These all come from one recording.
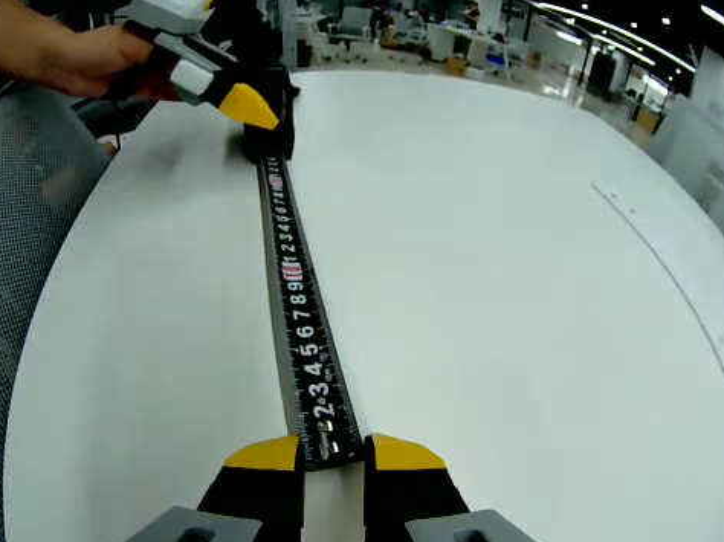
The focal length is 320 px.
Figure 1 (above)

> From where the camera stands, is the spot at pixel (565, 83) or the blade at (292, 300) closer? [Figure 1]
blade at (292, 300)
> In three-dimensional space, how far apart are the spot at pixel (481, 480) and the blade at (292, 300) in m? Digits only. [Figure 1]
0.131
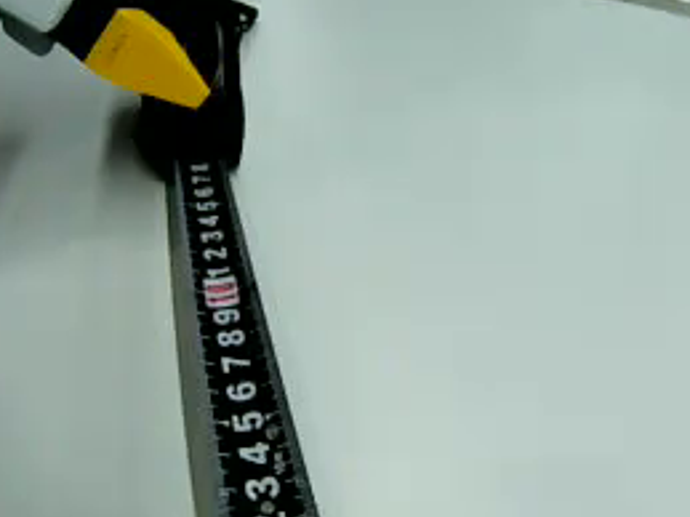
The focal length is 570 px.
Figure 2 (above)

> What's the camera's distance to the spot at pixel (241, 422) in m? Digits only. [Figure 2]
0.139
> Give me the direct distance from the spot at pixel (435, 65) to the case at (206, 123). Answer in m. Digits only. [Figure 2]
0.195
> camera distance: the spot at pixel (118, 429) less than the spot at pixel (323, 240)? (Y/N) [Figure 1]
Y
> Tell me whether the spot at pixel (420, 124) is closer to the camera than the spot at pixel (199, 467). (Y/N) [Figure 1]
N
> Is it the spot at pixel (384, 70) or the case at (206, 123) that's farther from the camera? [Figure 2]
spot at pixel (384, 70)
